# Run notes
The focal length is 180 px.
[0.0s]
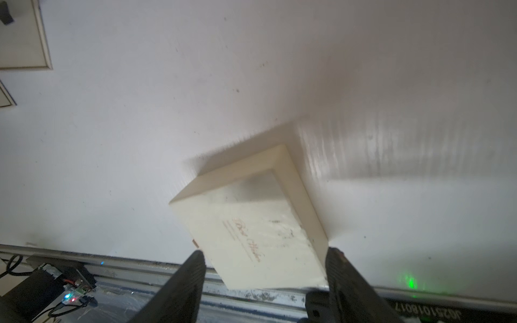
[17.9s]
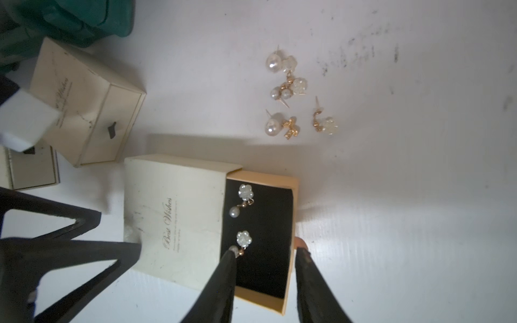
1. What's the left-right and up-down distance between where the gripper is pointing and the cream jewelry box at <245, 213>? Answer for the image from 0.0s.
Left 10 millimeters; up 6 millimeters.
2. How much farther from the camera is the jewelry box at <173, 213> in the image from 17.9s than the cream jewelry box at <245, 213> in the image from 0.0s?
25 millimeters.
